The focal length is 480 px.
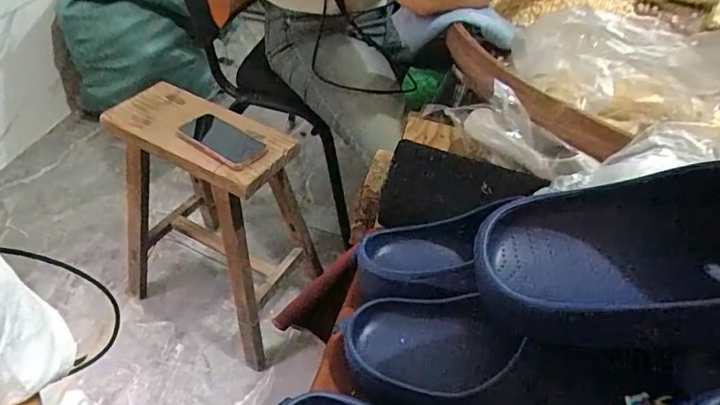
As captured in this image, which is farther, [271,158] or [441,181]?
[271,158]

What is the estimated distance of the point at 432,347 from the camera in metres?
0.41

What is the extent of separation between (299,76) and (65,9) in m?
1.16

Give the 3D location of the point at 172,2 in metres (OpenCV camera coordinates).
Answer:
(-0.658, -0.697, 1.682)

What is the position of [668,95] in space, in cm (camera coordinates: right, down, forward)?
(36.9, -12.8, 60.1)

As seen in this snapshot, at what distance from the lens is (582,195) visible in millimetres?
304

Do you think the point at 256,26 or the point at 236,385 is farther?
the point at 256,26

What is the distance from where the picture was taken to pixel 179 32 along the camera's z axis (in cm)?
170.1

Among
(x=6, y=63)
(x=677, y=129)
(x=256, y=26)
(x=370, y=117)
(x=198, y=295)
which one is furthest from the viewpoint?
(x=256, y=26)

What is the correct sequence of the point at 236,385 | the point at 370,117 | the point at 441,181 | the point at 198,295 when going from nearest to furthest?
the point at 441,181
the point at 370,117
the point at 236,385
the point at 198,295

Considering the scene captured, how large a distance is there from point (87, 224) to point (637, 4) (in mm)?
1511

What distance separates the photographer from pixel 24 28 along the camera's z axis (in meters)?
1.65

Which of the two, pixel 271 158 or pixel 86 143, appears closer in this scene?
pixel 271 158

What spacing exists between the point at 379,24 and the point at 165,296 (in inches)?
33.89

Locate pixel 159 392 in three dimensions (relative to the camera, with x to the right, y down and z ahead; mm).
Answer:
(-446, 423, 1051)

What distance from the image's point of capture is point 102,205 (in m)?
1.45

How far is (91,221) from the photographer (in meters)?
1.43

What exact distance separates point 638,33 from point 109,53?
168.1 cm

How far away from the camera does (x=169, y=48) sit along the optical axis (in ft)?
5.60

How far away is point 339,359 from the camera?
1.392 feet

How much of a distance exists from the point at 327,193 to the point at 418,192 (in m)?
1.16

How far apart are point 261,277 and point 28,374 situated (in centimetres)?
79.6

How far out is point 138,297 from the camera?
120.6 cm
